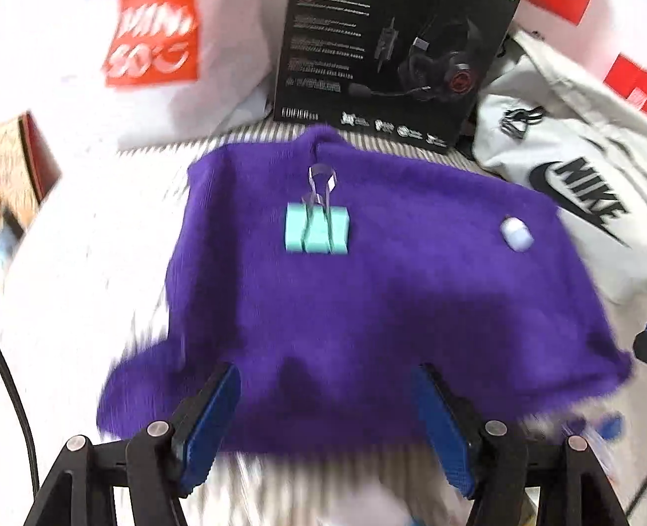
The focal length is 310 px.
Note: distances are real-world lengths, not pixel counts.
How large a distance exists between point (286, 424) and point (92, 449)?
0.10 meters

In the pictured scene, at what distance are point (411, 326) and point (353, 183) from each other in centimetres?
12.4

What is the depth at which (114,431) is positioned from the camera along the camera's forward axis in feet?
0.30

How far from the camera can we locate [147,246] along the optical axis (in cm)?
19.6

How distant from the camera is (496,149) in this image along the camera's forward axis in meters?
0.30

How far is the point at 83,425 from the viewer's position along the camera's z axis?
11.6 cm

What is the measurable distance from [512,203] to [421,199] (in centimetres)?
10.3

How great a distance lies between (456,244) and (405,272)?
2.46 inches

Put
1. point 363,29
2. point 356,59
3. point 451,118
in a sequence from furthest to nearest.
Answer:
point 451,118, point 356,59, point 363,29

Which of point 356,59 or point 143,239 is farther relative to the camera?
point 356,59

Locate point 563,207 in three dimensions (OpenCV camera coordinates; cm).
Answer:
(26.1, -6.7, 25.3)

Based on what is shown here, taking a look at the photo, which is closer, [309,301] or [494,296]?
[309,301]

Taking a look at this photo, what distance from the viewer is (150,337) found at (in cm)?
15.9

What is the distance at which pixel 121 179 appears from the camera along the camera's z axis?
0.23 meters

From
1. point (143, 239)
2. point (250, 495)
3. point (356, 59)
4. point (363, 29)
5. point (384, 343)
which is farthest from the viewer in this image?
point (356, 59)

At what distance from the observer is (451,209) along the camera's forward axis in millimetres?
257

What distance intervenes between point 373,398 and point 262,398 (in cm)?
6.0

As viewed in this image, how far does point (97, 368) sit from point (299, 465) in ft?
0.44

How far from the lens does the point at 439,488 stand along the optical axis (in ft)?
0.42

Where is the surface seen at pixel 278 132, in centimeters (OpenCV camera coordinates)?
(-4.7, -14.0, 30.3)

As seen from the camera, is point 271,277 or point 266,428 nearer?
point 266,428

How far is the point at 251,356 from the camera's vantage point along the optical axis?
157mm

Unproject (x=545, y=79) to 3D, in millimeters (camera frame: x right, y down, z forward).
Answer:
(217, -189, 199)
